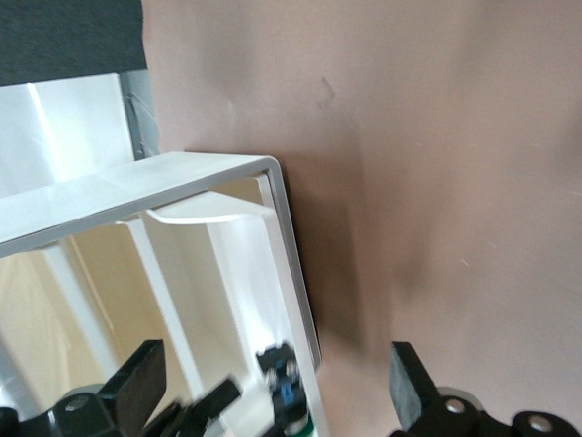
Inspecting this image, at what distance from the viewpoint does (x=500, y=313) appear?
0.800ft

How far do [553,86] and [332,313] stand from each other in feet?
1.033

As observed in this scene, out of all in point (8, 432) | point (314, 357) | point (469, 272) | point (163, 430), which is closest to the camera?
point (8, 432)

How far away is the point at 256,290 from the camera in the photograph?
1.292 feet

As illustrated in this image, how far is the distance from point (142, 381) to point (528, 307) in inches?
8.51

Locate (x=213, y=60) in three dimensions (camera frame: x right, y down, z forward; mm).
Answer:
(-96, -197, 480)

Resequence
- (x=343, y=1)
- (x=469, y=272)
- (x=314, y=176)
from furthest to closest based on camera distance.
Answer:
(x=314, y=176) > (x=343, y=1) > (x=469, y=272)

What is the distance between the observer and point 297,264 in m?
0.446

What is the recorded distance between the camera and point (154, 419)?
311 millimetres

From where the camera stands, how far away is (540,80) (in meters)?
0.184

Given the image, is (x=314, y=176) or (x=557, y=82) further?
(x=314, y=176)

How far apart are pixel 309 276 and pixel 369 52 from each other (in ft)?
0.847

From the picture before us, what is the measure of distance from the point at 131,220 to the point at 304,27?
0.739 ft

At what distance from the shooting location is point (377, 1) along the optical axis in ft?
0.821

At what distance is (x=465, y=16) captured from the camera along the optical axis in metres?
0.204

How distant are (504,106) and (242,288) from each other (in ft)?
1.017

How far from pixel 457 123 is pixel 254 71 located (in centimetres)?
24.8

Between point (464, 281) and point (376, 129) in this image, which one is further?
point (376, 129)

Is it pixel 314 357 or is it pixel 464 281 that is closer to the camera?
pixel 464 281

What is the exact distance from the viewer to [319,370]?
20.02 inches

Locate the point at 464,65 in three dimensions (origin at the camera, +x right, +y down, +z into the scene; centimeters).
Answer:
(9.9, -8.7, 21.3)

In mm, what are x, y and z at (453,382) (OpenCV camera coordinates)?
(130, 131, 301)

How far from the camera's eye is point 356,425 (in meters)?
0.470
